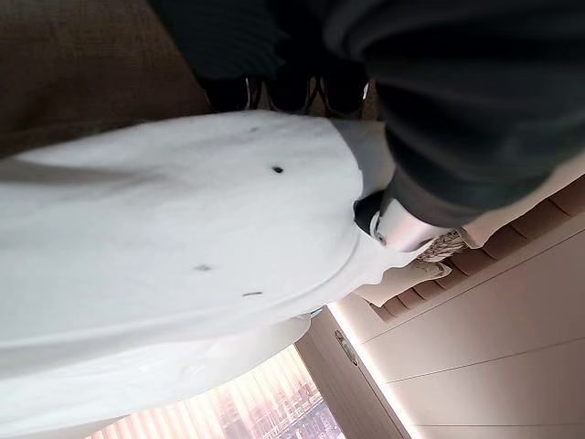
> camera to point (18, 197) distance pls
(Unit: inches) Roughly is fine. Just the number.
4
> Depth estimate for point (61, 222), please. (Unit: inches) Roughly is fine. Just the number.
5
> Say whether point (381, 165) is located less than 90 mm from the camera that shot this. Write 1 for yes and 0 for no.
0
